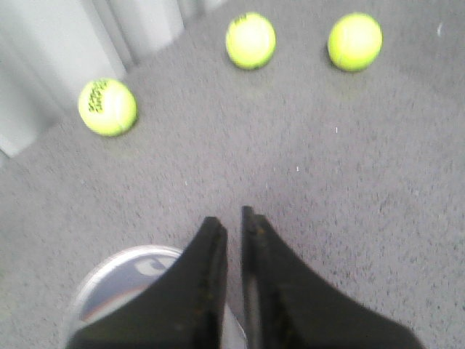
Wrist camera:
Width of the tennis ball at x=107, y=107 please. I need it in cm. Digits only. -> 7.3
Give the depth of the tennis ball at x=107, y=107 relative to the camera. I need it in cm. Digits only. -> 44.0
